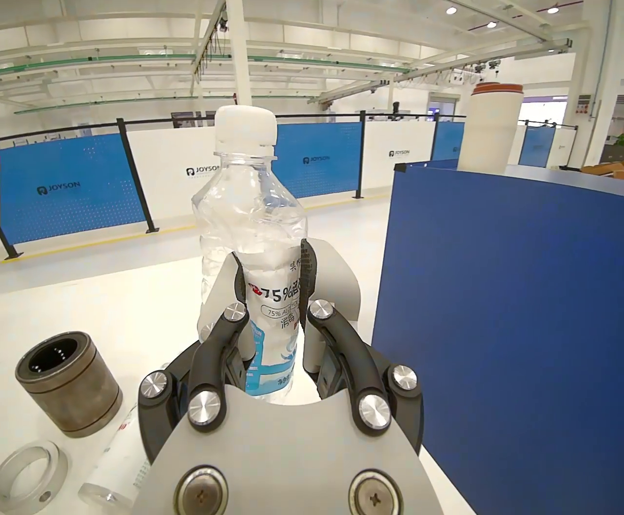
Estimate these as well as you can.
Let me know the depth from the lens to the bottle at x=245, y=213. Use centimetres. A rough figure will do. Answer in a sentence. Relative to the camera, the bottle at x=245, y=213 sits at a depth of 10 cm.
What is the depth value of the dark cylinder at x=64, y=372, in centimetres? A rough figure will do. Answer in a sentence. The estimated depth of the dark cylinder at x=64, y=372 from the camera is 15 cm.
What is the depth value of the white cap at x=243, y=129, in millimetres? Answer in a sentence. The white cap at x=243, y=129 has a depth from the camera of 98 mm.
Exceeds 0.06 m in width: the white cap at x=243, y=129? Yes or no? No.
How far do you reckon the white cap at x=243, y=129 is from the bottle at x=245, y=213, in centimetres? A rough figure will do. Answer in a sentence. The Euclidean distance from the white cap at x=243, y=129 to the bottle at x=245, y=213 measures 4 cm.
